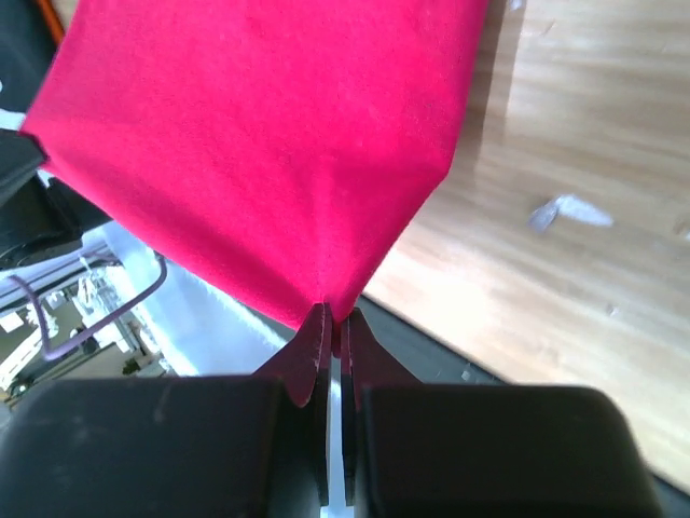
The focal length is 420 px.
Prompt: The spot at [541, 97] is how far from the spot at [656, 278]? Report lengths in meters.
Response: approx 0.062 meters

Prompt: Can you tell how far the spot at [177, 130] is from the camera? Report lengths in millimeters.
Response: The depth is 183 millimeters.

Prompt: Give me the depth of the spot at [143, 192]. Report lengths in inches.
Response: Depth: 7.5 inches.

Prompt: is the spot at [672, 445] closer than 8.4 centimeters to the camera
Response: no

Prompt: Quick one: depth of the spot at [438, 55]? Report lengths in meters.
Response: It's roughly 0.126 meters from the lens.

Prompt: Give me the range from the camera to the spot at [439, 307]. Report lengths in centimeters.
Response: Somewhere near 19.7 centimeters.

